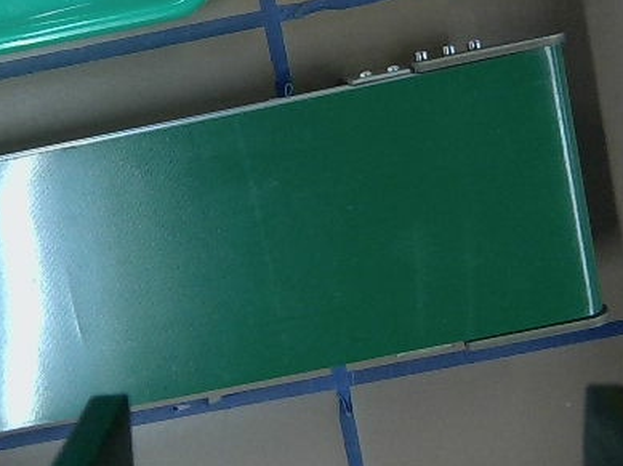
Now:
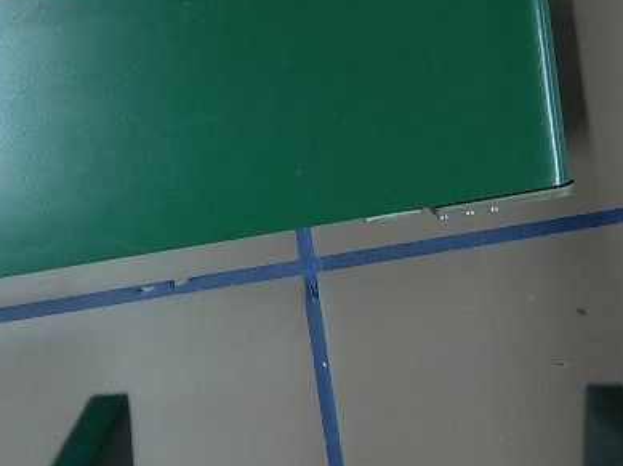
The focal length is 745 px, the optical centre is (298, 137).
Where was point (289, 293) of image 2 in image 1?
[322, 408]
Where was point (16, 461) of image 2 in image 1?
out of view
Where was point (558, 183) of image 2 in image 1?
[592, 313]
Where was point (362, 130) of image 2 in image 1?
[390, 268]
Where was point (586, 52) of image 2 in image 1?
[617, 159]
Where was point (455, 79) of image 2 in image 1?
[482, 214]
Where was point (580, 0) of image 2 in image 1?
[608, 108]
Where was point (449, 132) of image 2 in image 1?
[478, 267]
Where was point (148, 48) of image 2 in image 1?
[173, 197]
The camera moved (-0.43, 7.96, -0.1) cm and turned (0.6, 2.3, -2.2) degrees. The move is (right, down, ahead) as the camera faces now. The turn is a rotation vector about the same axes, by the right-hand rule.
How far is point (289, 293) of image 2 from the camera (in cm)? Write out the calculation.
Same point in image 1: (322, 408)
Lens distortion: small
With the camera's turn undone = (322, 408) rotated by (-0.6, -2.3, 2.2) degrees = (282, 417)
Disparity in y = 417 - 293 = 124 px
Pixels from centre = 417 - 137 = 280 px
Depth = (focal length * move down - pixels from centre * move ahead) / disparity = (745 * 7.96 - 280 * (-0.1)) / 124 = (5930.2 - (-28)) / 124 = 5958.2 / 124 = 48.0 cm
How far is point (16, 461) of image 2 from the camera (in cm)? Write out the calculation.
Same point in image 1: out of view, so can't triangulate
Depth ~ 49.5 cm
